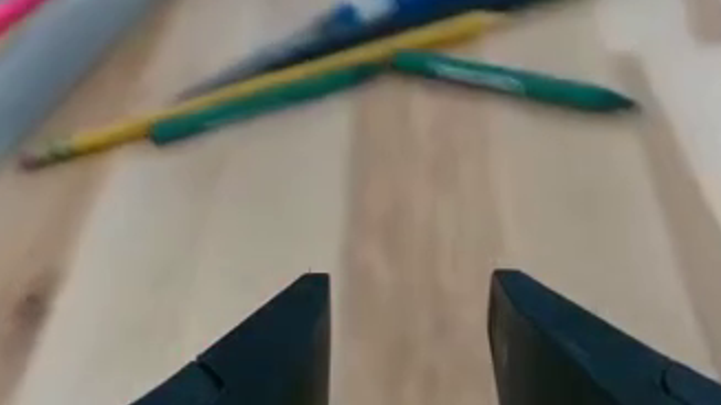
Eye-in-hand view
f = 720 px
Q1. Does moving the yellow pencil near (x=276, y=78) a short way to the right in the image take it farther from the green pen near (x=512, y=82)?
A1. no

Q2. Placing a thin print of this photo face down on a lightbox and looking down through the paper, which side would the green pen near (x=512, y=82) appear on: left or right?
A2. left

